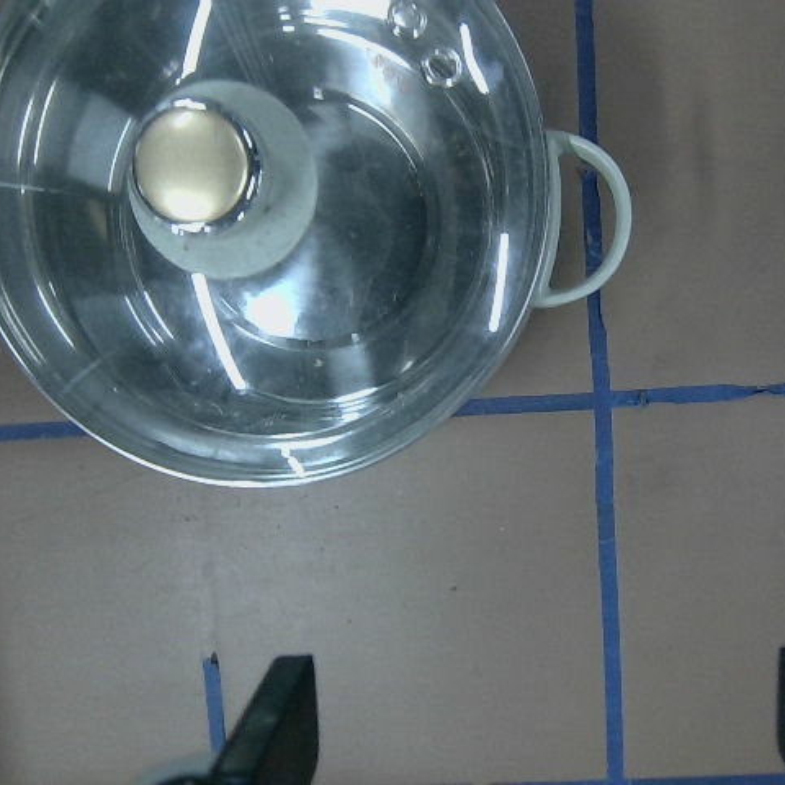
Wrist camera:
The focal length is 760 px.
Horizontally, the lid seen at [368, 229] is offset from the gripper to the left.
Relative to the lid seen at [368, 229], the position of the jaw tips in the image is lower.
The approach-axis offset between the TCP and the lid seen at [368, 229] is 24.4 cm.
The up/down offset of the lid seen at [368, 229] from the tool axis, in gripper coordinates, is 11.5 cm up.
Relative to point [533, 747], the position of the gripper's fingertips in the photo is higher.
